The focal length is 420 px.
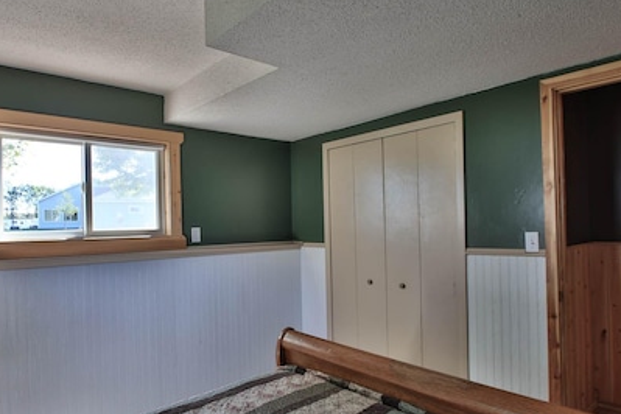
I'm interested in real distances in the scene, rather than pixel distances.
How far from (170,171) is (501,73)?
7.45ft

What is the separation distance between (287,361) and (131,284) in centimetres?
131

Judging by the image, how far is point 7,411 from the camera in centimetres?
227

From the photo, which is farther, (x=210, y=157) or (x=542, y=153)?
(x=210, y=157)

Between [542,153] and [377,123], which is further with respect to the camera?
[377,123]

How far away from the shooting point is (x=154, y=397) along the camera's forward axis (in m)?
2.79

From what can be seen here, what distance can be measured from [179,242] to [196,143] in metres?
0.79

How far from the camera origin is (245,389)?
1.67 metres

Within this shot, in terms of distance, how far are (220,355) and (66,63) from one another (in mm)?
2185

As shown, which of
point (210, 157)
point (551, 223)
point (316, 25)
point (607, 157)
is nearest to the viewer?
point (316, 25)

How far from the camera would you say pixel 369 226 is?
3.21 m

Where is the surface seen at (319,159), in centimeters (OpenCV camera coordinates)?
(8, -40, 365)

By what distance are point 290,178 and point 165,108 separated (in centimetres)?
130

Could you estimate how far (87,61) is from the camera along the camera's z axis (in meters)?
2.41

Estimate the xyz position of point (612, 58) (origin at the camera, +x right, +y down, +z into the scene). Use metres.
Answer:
(1.44, -0.71, 2.01)

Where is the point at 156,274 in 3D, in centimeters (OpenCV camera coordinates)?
(-106, 47, 287)

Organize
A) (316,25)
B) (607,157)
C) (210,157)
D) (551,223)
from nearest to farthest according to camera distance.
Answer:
1. (316,25)
2. (551,223)
3. (607,157)
4. (210,157)

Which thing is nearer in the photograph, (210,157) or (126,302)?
(126,302)

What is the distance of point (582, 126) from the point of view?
262 centimetres

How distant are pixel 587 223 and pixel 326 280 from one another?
1.93 m

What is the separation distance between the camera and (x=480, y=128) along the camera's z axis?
8.34 ft

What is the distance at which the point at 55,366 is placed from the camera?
243cm

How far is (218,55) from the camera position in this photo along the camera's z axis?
2.39 metres
